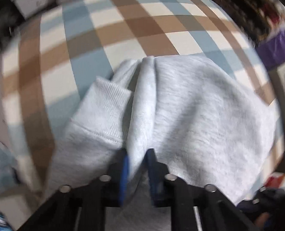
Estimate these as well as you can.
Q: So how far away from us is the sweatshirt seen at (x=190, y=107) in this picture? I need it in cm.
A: The sweatshirt seen at (x=190, y=107) sits about 12.0cm away.
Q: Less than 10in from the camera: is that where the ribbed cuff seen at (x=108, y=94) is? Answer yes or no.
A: yes
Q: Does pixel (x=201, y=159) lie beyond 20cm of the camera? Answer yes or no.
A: no
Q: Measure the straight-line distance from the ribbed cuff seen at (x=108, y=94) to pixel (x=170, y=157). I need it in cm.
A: 7.8cm
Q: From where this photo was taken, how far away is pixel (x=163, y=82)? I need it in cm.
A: 12.2cm or so.
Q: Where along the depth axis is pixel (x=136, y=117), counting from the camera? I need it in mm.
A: Its depth is about 105mm.
